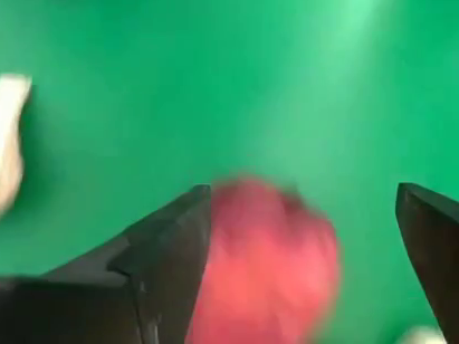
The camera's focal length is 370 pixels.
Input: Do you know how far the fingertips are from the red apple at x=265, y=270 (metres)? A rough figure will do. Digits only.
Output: 0.03
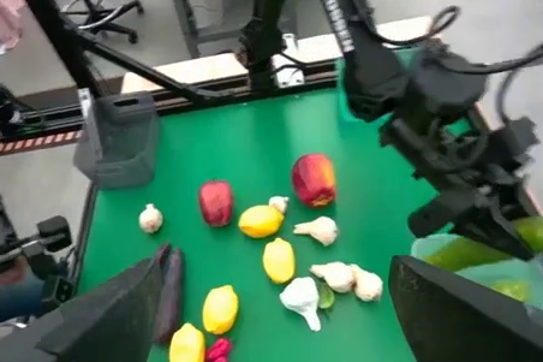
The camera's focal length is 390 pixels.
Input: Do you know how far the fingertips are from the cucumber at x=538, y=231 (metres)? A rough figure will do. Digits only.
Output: 0.43
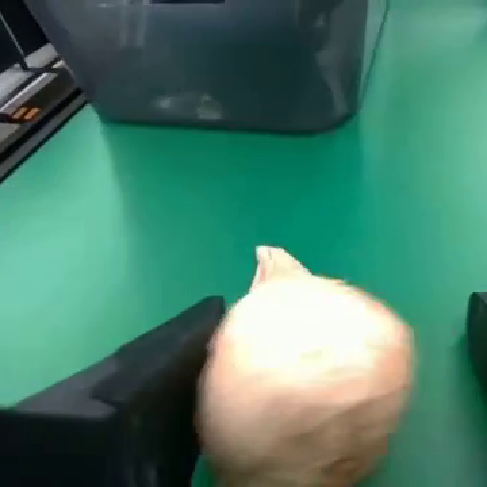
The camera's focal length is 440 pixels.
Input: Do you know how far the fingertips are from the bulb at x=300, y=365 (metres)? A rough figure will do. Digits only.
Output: 0.03
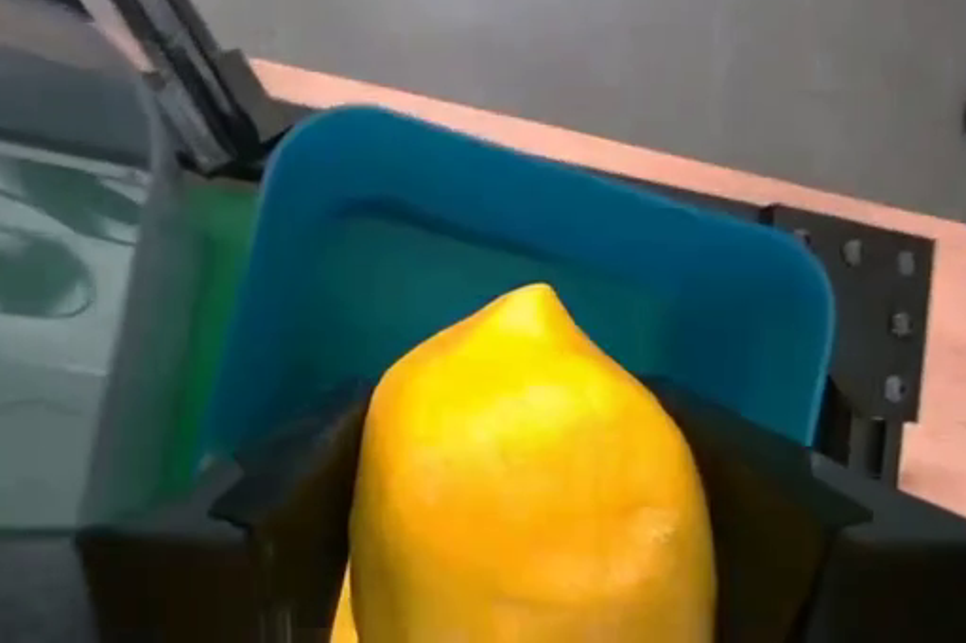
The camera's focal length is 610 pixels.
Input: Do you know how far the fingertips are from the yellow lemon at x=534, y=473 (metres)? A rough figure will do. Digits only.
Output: 0.04
